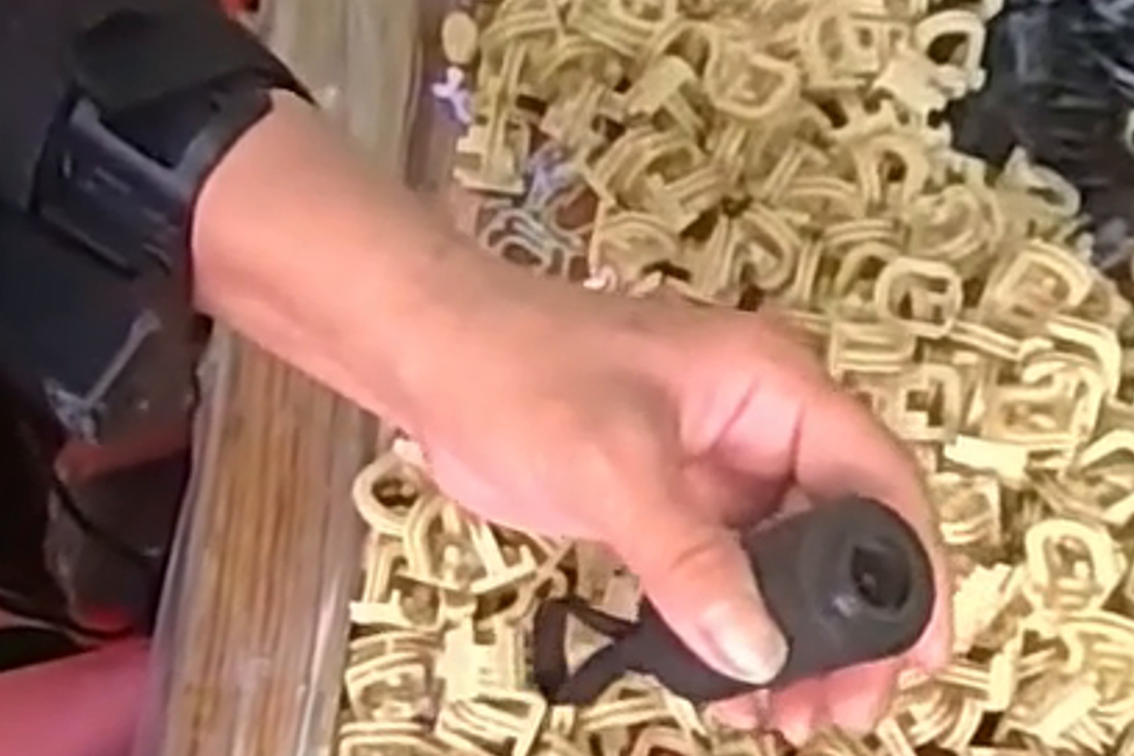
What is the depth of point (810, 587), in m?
0.345
